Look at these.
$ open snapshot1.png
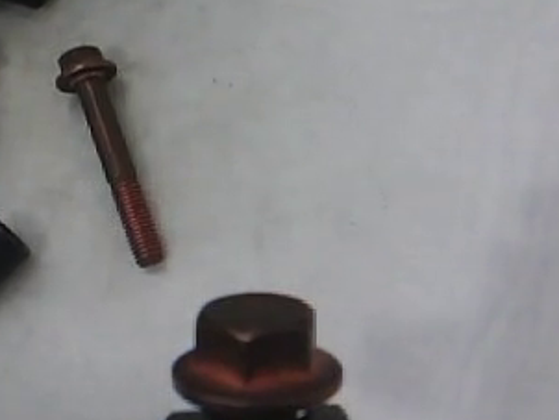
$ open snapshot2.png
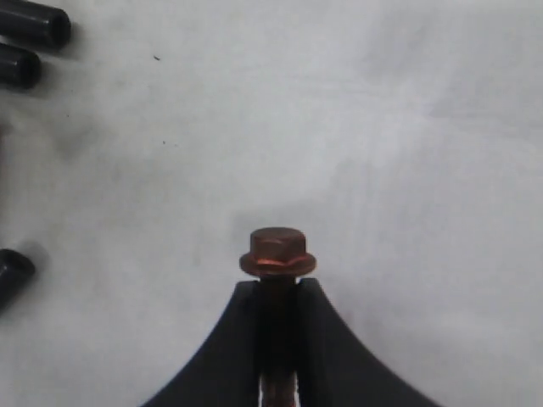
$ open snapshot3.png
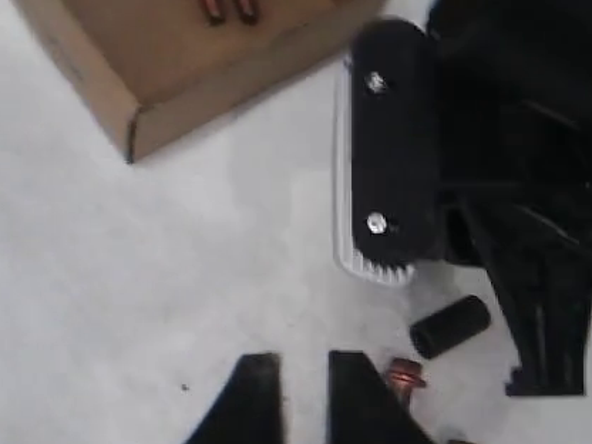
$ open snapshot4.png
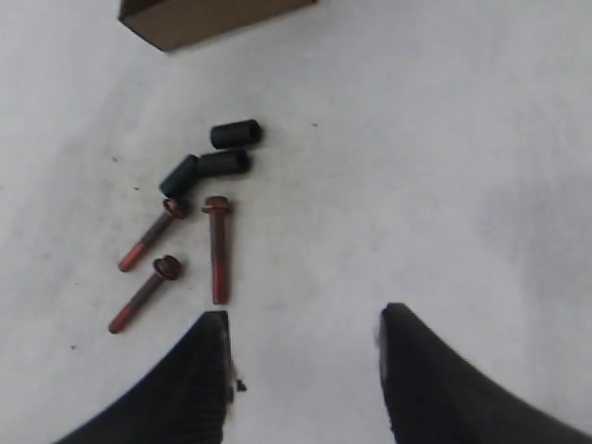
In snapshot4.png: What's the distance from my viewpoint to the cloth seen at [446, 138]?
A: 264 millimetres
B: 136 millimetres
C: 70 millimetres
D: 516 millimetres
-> A
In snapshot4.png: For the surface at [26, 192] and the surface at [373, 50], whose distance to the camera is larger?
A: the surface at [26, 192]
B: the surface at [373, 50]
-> A
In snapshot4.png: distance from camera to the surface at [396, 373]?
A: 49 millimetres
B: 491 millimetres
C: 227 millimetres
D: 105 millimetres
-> D
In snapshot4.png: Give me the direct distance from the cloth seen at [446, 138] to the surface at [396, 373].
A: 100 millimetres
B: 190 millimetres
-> B
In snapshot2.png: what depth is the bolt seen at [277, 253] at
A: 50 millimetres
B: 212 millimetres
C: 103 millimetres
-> C
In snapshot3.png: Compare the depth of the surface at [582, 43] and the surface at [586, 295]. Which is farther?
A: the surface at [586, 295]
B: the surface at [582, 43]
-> A
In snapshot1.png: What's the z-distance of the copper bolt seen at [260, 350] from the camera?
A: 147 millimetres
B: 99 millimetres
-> B
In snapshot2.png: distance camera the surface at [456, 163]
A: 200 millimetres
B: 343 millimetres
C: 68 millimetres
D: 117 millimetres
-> A
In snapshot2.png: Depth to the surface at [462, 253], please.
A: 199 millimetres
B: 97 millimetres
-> A
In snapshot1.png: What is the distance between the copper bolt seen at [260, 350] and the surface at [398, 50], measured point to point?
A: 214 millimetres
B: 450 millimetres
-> A
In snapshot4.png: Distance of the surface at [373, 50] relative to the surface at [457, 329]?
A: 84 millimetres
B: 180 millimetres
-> B
